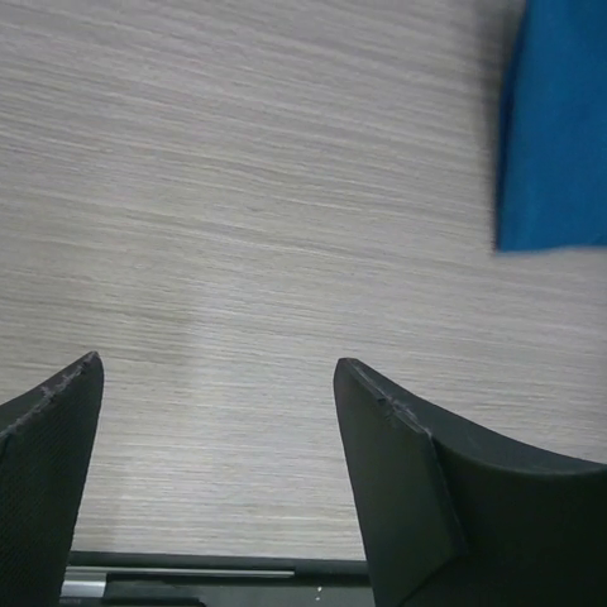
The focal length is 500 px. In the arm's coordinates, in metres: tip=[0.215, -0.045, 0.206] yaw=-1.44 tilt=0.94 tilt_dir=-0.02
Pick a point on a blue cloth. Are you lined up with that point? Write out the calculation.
Blue cloth: at (568, 110)
Going straight down, the gripper lands at: (166, 346)
Offset right in the image: about 0.316 m
Offset up in the image: about 0.185 m
Image right, in the arm's axes = (cos(yaw), sin(yaw)) = (cos(-1.44), sin(-1.44)) = (0.130, -0.991)
Image up, in the arm's axes = (-sin(yaw), cos(yaw)) = (0.991, 0.130)
Move = offset right * image right + offset up * image up = 0.316 * (0.130, -0.991) + 0.185 * (0.991, 0.130) = (0.224, -0.289) m
Target = tip + move = (0.215, -0.045) + (0.224, -0.289) = (0.439, -0.334) m
Distance to move = sqrt(0.224^2 + (-0.289)^2) = 0.366 m
Lined up (within 0.02 m)? 0.366 >= 0.02, so no
